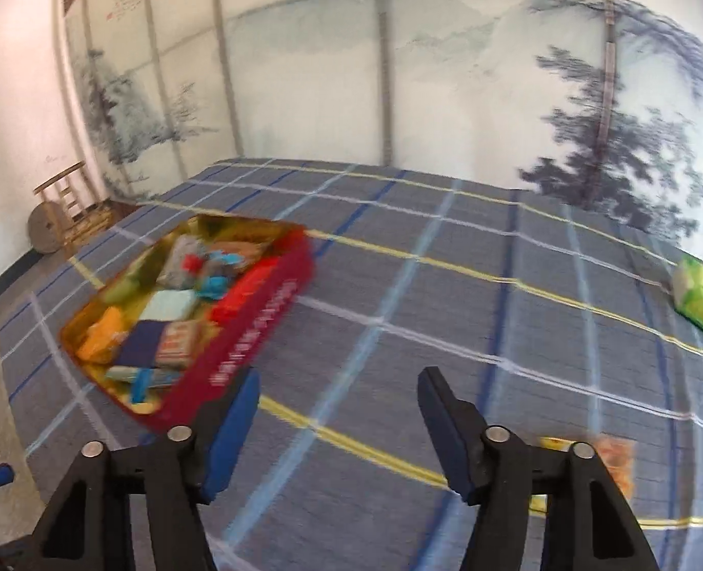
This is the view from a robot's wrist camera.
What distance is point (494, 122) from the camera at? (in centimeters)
56.3
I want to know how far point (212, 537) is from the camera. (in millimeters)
136
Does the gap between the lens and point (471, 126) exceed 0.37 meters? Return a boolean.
true
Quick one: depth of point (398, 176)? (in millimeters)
554
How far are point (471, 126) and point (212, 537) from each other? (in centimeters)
76.9
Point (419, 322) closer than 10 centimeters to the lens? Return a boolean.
false
